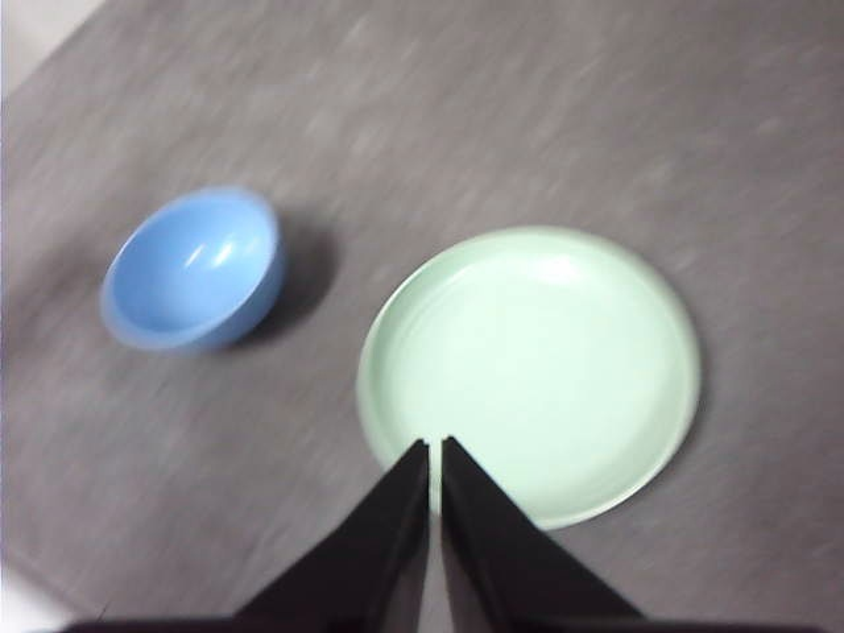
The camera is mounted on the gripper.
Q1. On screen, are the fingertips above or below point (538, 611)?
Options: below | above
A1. above

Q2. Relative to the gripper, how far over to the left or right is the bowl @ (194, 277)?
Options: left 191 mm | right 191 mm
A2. left 191 mm

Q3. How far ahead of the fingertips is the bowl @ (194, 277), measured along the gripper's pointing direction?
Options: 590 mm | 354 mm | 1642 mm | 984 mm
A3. 354 mm

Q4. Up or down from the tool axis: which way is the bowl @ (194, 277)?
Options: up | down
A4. down

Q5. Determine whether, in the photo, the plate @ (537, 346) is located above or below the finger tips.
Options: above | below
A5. above

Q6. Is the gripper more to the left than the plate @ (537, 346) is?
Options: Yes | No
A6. Yes

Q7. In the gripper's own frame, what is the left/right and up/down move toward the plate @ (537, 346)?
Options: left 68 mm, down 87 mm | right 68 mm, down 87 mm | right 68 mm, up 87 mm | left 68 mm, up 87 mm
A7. right 68 mm, down 87 mm

